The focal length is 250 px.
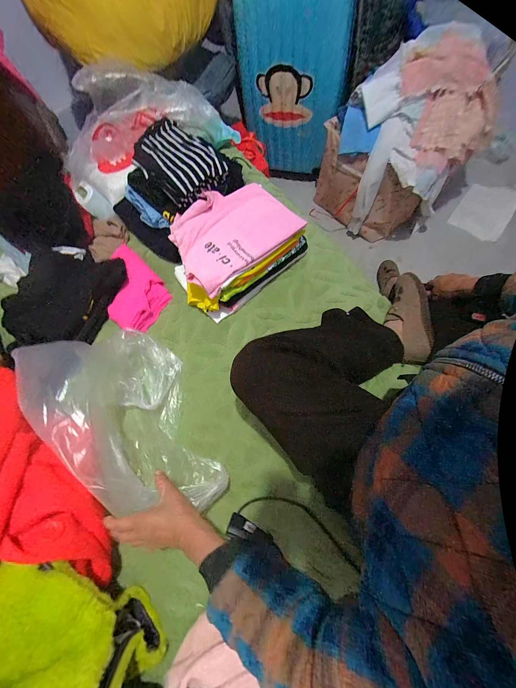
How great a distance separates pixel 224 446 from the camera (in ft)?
1.698

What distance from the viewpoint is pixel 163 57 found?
768 mm

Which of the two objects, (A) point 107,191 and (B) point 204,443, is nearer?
(B) point 204,443

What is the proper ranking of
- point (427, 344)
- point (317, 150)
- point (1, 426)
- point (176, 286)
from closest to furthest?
point (1, 426), point (427, 344), point (176, 286), point (317, 150)

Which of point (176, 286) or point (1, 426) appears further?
point (176, 286)

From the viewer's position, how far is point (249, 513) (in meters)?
0.478

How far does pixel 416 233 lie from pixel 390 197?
0.956 ft

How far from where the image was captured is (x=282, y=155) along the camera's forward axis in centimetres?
118.1

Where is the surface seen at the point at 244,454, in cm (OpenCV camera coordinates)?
(-2.7, 22.5, 51.0)

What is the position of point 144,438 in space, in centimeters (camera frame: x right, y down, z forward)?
(-24.9, 20.8, 54.7)

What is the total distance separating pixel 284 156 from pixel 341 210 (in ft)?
1.270

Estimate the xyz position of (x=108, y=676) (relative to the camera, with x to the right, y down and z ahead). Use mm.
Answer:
(-194, 433, 324)

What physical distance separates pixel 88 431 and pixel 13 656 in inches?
11.34

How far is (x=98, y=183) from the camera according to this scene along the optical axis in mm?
723

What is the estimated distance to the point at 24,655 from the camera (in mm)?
332

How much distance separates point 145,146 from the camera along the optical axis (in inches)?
22.87

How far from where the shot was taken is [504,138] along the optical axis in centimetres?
95.6

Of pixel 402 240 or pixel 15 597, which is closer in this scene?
pixel 15 597

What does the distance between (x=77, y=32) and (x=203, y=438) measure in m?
1.143

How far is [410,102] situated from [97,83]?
879 mm

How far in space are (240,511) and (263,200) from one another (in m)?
0.681

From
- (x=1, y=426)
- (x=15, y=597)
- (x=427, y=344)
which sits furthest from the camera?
(x=427, y=344)

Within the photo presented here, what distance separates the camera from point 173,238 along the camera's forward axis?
1.919 ft
